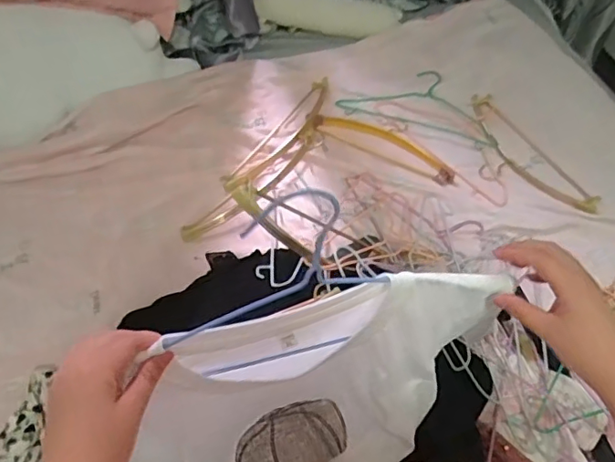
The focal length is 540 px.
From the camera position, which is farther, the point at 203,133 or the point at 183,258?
the point at 203,133

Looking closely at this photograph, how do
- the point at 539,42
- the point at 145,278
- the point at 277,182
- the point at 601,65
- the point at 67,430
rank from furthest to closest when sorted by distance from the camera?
the point at 601,65 → the point at 539,42 → the point at 277,182 → the point at 145,278 → the point at 67,430

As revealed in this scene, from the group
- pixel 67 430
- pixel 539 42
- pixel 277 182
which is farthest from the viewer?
pixel 539 42

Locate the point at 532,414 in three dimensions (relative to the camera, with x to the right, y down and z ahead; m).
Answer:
(0.349, 0.286, 0.822)

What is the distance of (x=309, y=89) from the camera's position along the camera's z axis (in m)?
1.274

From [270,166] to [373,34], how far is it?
0.463 metres

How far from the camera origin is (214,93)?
4.116 feet

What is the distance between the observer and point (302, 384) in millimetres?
557

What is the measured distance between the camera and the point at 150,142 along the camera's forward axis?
1195mm

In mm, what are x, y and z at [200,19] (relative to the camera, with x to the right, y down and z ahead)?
(-266, -526, 1370)

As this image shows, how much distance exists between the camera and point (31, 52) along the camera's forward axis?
45.29 inches

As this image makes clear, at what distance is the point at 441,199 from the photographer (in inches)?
41.78

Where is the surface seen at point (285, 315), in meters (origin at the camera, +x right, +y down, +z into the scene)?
(-0.018, 0.069, 0.438)

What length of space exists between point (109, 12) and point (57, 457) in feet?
3.452

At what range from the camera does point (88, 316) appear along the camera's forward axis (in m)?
0.981

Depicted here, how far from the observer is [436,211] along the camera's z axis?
105.2 cm

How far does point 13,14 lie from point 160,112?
1.088 feet

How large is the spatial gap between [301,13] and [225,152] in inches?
17.33

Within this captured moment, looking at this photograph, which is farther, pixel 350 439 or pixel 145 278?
pixel 145 278

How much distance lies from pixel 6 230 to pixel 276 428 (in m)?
0.805

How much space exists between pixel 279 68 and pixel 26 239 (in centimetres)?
66.9

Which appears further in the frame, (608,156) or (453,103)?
(453,103)

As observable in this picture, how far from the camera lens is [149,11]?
46.69 inches
